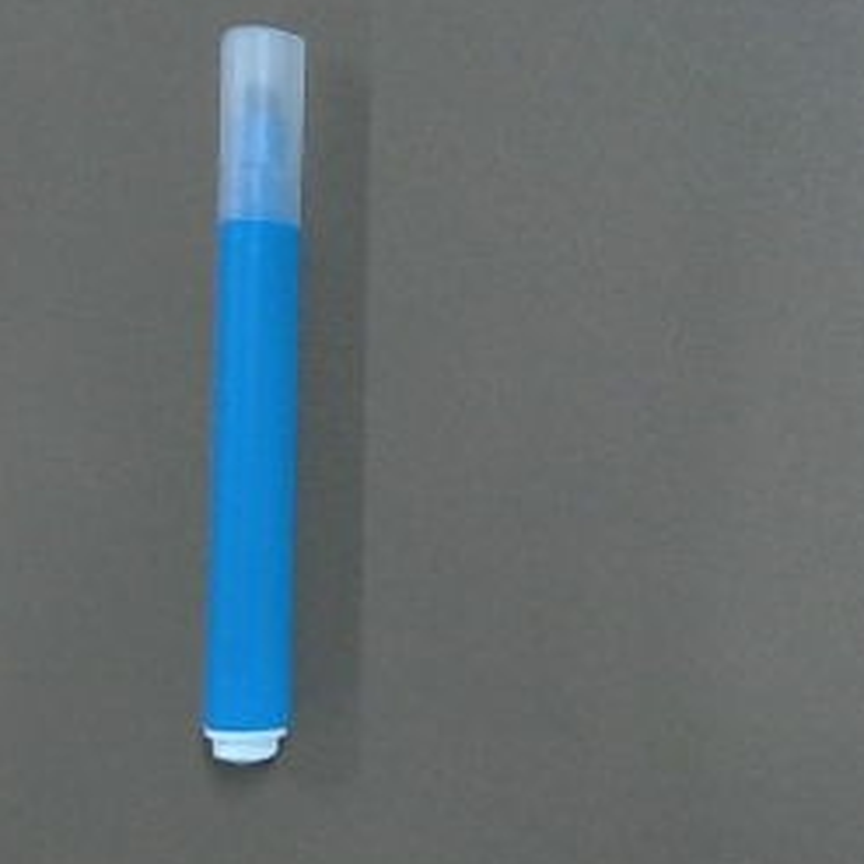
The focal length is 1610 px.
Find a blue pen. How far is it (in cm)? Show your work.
Position in the image: (260, 64)
Edge pixels: (245, 764), (265, 30)
Size in the image = sqrt((265 - 245)^2 + (764 - 30)^2) = 734 px
True size ≈ 13.4 cm
Depth = focal length * true size / size in the image = 1610 * 13.4 / 734 = 29.4 cm
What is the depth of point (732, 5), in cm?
29.7
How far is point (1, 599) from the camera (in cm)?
30.9
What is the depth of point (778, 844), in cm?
29.0
